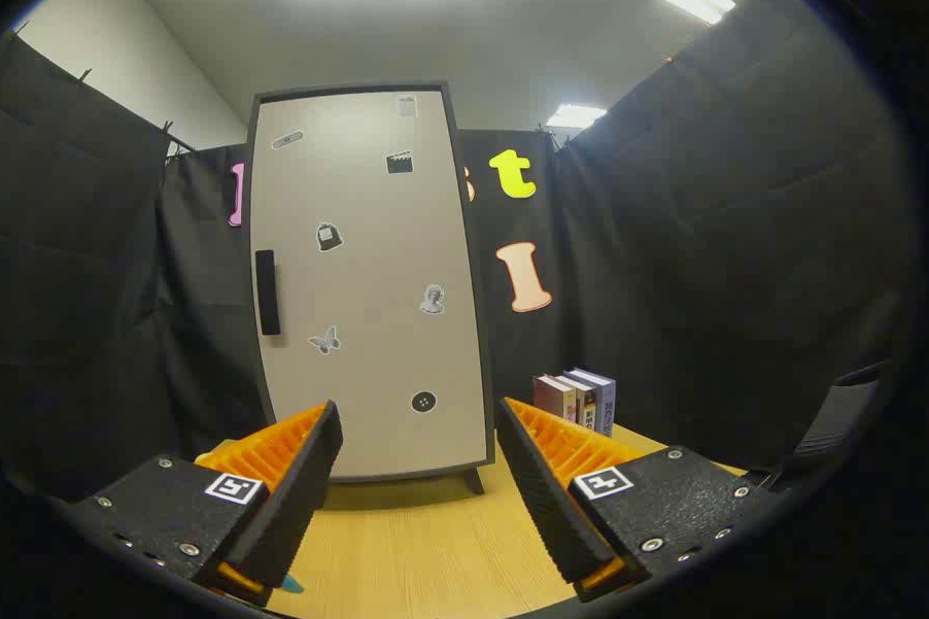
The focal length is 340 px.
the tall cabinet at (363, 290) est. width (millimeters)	333
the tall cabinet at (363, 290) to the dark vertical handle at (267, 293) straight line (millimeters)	145
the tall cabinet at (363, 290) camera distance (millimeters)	497
